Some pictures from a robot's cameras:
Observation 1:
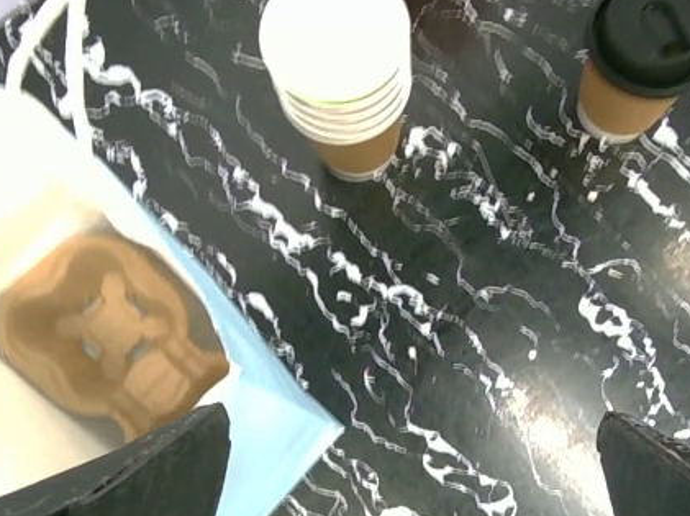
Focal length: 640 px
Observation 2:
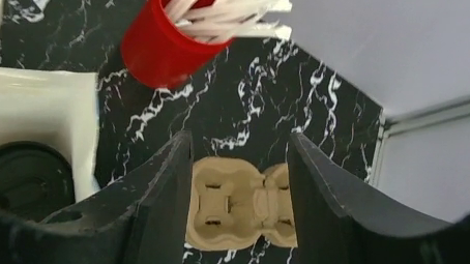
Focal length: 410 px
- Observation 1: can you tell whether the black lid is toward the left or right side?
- right
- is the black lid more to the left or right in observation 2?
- left
